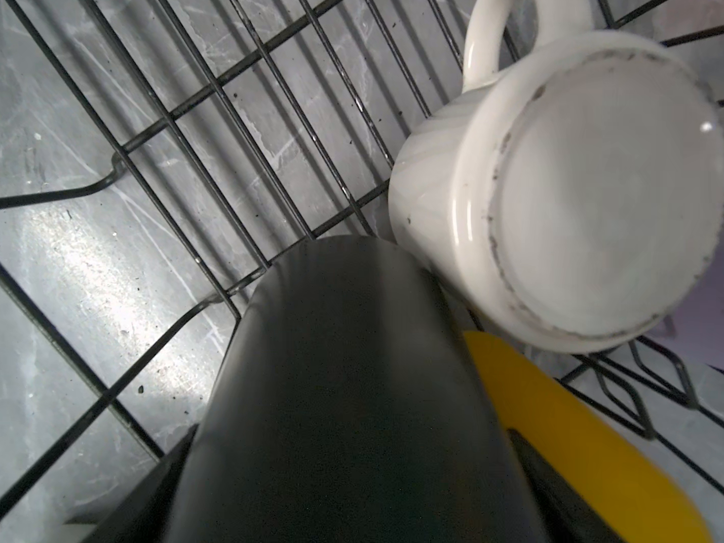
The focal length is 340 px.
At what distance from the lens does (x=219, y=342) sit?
0.633 feet

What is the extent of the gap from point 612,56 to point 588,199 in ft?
0.109

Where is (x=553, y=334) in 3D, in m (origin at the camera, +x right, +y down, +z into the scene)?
(0.053, 0.016, 0.099)

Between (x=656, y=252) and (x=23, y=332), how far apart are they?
0.897 ft

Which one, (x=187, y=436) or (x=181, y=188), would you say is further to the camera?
(x=181, y=188)

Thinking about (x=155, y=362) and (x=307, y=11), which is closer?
(x=307, y=11)

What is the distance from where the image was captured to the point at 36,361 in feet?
0.587

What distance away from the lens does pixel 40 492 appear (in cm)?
19.4

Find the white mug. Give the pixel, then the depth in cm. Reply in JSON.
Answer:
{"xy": [588, 196], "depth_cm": 9.1}

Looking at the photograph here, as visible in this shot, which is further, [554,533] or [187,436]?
[187,436]

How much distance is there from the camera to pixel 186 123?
166mm

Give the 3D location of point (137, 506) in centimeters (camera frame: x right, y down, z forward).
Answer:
(-4.7, 4.6, 7.2)

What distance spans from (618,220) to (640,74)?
0.035 meters

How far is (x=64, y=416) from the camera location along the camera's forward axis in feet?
0.616

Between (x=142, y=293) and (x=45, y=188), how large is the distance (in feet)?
0.217

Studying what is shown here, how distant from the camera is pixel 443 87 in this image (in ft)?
0.599

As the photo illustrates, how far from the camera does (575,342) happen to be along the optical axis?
0.329ft

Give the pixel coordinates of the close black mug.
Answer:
(341, 408)

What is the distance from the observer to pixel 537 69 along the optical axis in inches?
3.42
